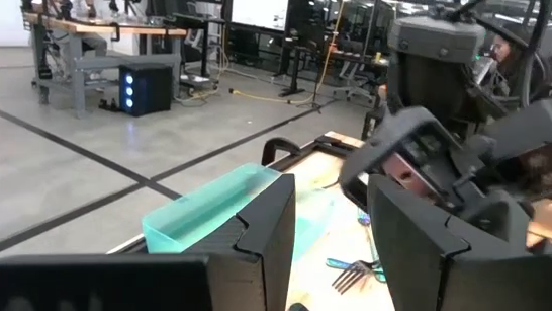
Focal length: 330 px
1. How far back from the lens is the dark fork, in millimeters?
487
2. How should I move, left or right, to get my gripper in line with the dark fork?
right
